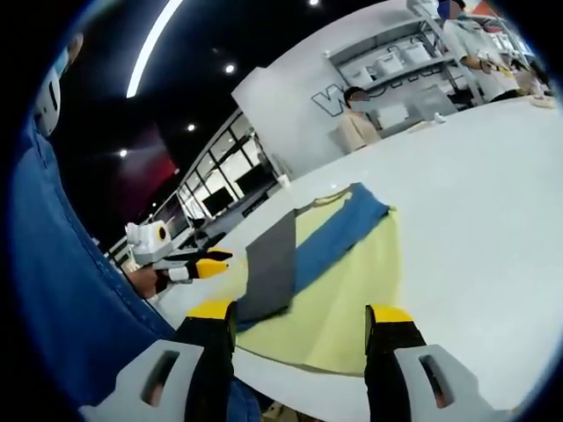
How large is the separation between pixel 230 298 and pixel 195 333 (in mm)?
279

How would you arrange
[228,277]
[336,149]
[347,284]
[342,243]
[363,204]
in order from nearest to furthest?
[347,284]
[342,243]
[363,204]
[228,277]
[336,149]

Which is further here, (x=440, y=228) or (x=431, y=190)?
(x=431, y=190)

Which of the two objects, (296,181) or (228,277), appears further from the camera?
(296,181)

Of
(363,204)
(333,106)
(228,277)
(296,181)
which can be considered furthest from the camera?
(333,106)

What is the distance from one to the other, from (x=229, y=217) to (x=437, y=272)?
2741mm

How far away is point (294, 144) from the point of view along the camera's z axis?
9.300ft

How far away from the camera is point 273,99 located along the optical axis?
2.564m

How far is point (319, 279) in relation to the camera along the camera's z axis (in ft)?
0.773

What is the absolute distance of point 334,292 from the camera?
0.651 feet

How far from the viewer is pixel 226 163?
4471mm

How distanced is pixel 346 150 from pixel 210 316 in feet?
5.335

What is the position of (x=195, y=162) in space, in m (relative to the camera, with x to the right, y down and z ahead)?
(-2.927, -1.747, 4.883)

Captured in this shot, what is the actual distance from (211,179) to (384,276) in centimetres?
552.9

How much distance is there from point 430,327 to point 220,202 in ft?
11.053

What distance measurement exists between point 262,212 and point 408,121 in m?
1.924

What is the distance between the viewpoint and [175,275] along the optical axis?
0.246 m

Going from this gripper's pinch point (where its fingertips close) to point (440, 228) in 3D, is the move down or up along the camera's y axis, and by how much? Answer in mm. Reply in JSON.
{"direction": "up", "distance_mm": 45}

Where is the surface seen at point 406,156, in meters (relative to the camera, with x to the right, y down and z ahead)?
(0.352, -0.198, 0.474)

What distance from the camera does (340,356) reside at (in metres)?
0.119

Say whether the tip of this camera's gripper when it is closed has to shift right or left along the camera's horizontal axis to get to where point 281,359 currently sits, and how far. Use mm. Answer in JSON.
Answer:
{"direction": "left", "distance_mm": 23}

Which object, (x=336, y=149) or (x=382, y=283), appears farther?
(x=336, y=149)

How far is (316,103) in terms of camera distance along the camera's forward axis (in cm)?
244.0

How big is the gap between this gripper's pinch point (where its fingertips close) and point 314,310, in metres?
0.078

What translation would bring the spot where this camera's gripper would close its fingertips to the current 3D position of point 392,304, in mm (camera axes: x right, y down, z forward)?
(78, 21, 10)

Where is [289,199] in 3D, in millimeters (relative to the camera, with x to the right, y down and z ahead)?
(-13, -95, 845)

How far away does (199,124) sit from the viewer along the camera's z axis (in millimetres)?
3441
